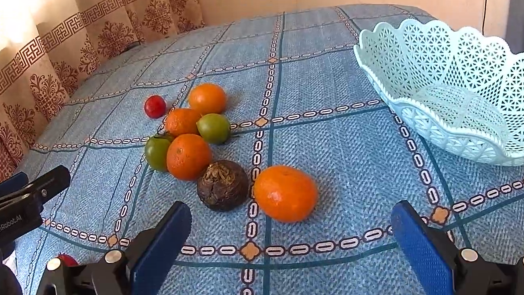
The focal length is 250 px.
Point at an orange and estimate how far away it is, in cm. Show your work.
Pixel: (286, 193)
Edges: (254, 182), (315, 204)
Apparent span = √((315 − 254)² + (204 − 182)²) = 65 px
Actual span ≈ 4.1 cm
Distance = focal length × actual span ÷ apparent span = 250 × 4.1 ÷ 65 = 15.8 cm
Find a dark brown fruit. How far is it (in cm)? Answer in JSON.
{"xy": [223, 185], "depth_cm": 16.6}
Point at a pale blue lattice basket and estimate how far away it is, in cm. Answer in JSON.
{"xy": [478, 100], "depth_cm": 19.9}
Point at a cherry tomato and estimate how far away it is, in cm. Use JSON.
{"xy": [154, 104], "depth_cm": 27.2}
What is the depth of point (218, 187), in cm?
16.5
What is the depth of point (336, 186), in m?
0.172
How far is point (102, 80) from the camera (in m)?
0.421
